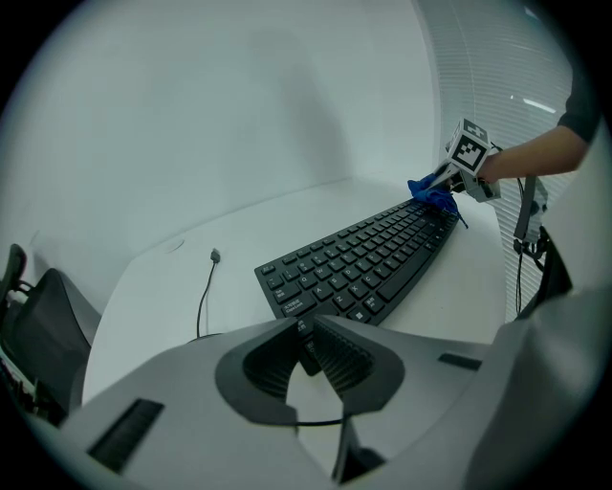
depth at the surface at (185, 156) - 0.29 metres
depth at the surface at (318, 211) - 0.34 metres
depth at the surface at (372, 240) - 0.19 metres
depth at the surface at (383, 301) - 0.12 metres
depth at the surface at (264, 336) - 0.08 metres
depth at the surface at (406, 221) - 0.23 metres
